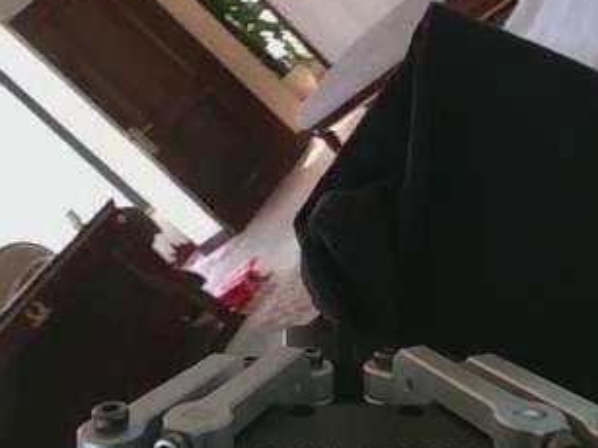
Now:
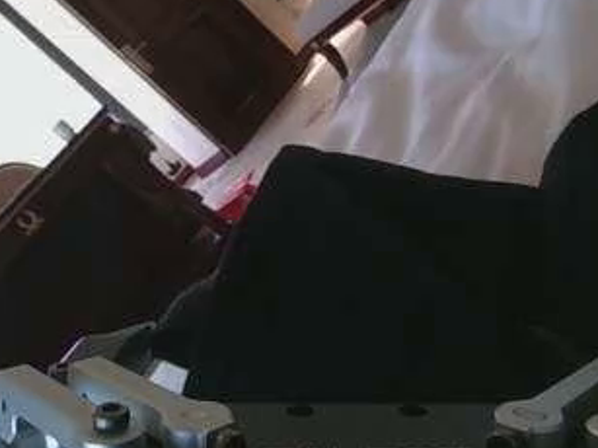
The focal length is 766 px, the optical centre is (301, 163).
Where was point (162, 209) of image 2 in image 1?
[165, 295]
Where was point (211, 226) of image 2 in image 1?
[213, 313]
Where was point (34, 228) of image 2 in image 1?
[43, 319]
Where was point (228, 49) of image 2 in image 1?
[231, 129]
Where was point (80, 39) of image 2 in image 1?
[88, 120]
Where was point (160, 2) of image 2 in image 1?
[166, 84]
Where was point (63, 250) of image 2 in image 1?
[69, 338]
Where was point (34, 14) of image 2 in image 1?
[43, 95]
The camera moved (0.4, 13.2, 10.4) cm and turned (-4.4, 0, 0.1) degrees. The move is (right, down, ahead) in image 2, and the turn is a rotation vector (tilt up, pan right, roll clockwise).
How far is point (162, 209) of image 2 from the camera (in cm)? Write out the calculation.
Match in image 1: (165, 295)
Lens distortion: small
With the camera's turn undone = (165, 295) rotated by (4.4, 0, -0.1) degrees = (167, 235)
Shift in y = 235 - 209 = 26 px
Pixels from centre = 235 - 163 = 72 px
Depth = (focal length × move down - pixels from centre × move ahead) / shift = (766 × 13.2 - 72 × 10.4) / 26 = (10111.2 - 748.8) / 26 = 9362.4 / 26 = 360.1 cm
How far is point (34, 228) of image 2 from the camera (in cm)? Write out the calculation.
Match in image 1: (43, 319)
Lens distortion: small
With the camera's turn undone = (43, 319) rotated by (4.4, 0, -0.1) degrees = (46, 259)
Shift in y = 259 - 228 = 31 px
Pixels from centre = 259 - 163 = 96 px
Depth = (focal length × move down - pixels from centre × move ahead) / shift = (766 × 13.2 - 96 × 10.4) / 31 = (10111.2 - 998.4) / 31 = 9112.8 / 31 = 294.0 cm
